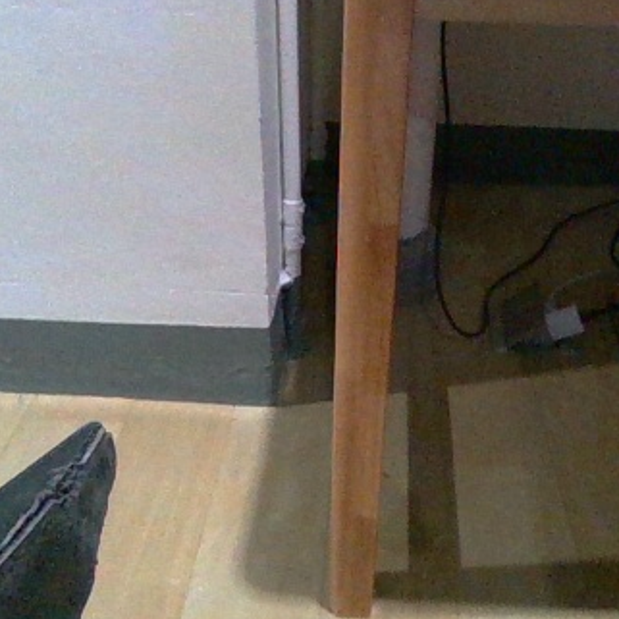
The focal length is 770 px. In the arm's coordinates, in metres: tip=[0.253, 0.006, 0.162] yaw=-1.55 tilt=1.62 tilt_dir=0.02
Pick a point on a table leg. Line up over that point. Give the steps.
Table leg: at (378, 207)
Going straight down, the gripper lands: below the picture
Error right in the picture ≈ 0.013 m
Error up in the picture ≈ 0.351 m
Picture right, in the arm's axes = (cos(yaw), sin(yaw)) = (cos(-1.55), sin(-1.55)) = (0.021, -1.000)
Picture up, in the arm's axes = (-sin(yaw), cos(yaw)) = (1.000, 0.021)
Move = error right × picture right + error up × picture up = 0.013 × (0.021, -1.000) + 0.351 × (1.000, 0.021) = (0.351, -0.006) m
Goal = tip + move = (0.253, 0.006) + (0.351, -0.006) = (0.604, 0.000) m
Distance to move = √(0.351² + (-0.006)²) = 0.351 m
Lined up before the move (within 0.02 m)? 0.351 ≥ 0.02, so no
